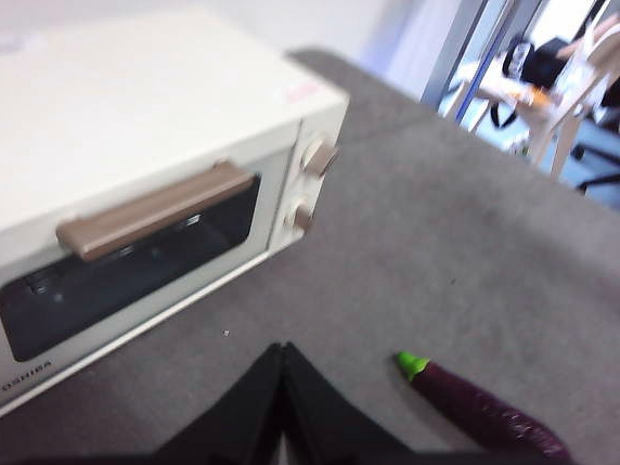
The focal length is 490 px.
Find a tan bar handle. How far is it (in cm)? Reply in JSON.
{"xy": [156, 208], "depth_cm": 30.9}
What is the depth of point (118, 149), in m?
0.324
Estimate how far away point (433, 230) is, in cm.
66.3
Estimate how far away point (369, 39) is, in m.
1.183
